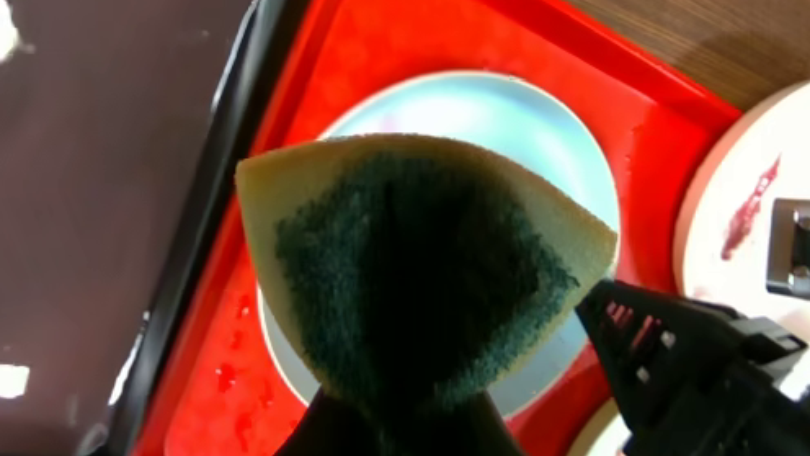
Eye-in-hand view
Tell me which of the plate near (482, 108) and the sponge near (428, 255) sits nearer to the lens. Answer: sponge
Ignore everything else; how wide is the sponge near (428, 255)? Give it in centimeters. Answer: 4.5
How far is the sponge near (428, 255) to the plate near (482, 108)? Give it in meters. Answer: 0.188
